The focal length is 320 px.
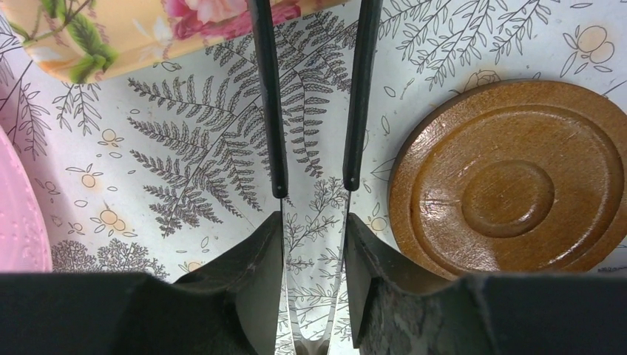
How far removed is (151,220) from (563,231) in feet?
0.713

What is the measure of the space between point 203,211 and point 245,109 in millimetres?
65

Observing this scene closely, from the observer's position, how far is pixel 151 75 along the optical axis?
0.507ft

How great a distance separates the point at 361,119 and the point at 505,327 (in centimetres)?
10.7

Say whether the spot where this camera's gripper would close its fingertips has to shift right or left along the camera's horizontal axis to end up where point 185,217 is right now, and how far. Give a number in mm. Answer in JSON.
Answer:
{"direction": "left", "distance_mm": 75}

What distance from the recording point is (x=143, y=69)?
0.154 metres

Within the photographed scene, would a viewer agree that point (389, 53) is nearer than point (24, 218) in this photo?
Yes

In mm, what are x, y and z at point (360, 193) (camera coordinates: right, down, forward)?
(23, 6, 165)

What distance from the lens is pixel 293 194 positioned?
170 millimetres

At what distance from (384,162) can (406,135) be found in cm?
1.7

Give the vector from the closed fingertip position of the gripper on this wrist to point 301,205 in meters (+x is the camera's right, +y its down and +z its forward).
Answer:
(-0.007, -0.005, 0.022)

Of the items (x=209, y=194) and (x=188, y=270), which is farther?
(x=188, y=270)

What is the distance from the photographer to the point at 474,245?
0.523 ft

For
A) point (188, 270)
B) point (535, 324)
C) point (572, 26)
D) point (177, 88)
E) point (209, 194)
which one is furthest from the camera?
point (188, 270)

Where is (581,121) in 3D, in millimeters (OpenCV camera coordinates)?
(109, -25, 130)

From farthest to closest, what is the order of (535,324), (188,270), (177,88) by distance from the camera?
1. (188,270)
2. (177,88)
3. (535,324)

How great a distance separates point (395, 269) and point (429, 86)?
0.093m

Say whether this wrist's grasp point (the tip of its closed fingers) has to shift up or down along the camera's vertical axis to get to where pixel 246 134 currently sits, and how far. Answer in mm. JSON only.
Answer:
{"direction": "up", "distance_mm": 41}

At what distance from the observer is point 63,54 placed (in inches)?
5.79

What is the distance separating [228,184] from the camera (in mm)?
172

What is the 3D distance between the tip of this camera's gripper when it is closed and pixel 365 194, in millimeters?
32

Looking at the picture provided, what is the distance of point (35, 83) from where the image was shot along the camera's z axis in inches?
6.43

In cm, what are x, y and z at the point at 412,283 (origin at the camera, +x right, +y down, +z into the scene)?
(2.1, 2.3, 7.1)

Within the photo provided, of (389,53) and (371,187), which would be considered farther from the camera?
(371,187)

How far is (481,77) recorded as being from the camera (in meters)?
0.138

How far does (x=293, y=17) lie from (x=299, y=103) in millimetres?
39

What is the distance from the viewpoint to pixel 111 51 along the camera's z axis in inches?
5.88
